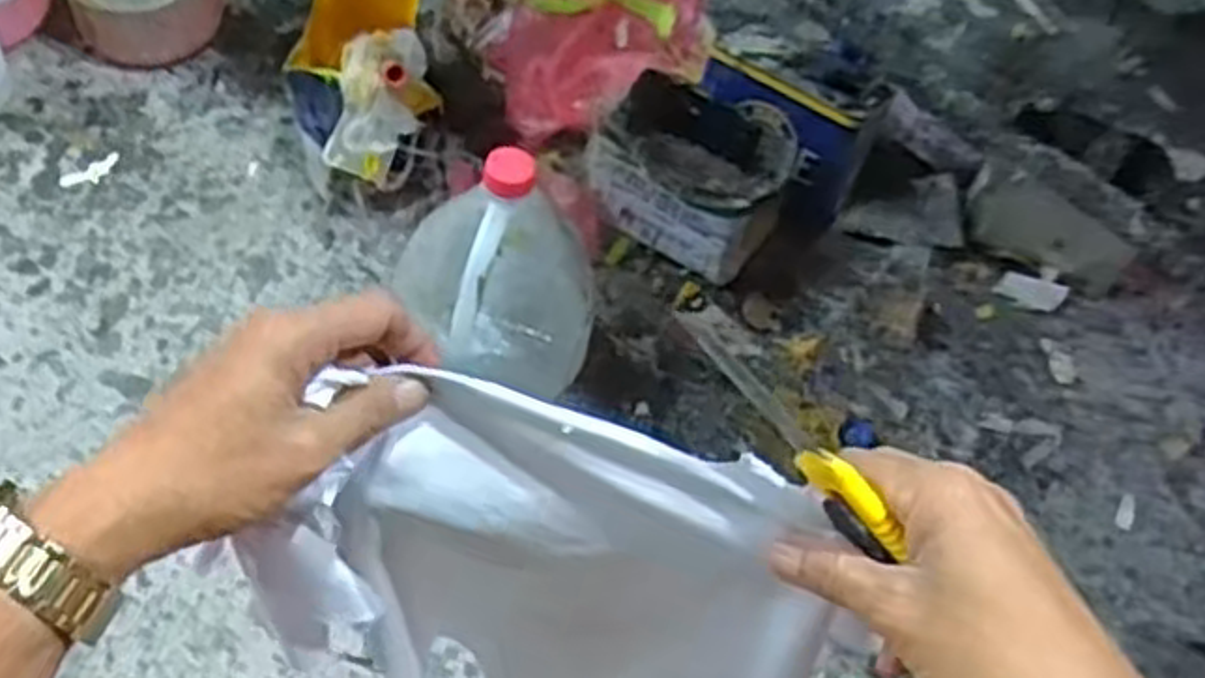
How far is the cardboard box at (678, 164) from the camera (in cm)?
110.3
